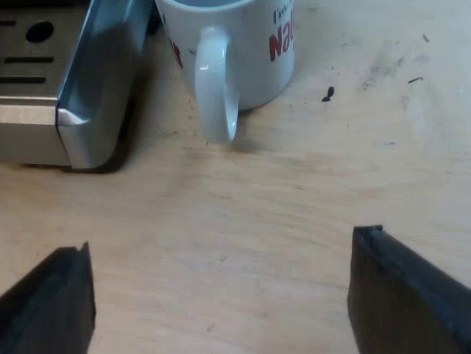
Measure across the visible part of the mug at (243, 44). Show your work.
Actual size ≈ 7.8 cm
Opposite edges: (170, 46), (294, 44)
Size in pixels = √((294 − 170)² + (46 − 44)²) = 124 px
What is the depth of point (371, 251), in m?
0.106
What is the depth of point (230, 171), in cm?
32.9
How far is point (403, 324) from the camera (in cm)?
9.0
